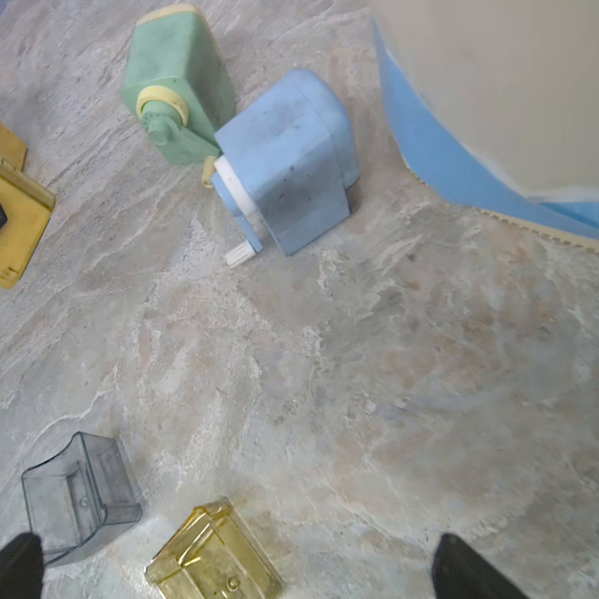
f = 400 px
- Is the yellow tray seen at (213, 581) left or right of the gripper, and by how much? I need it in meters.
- 0.019m to the left
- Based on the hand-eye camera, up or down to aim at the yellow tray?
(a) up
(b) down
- b
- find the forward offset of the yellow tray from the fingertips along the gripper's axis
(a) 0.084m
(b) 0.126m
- a
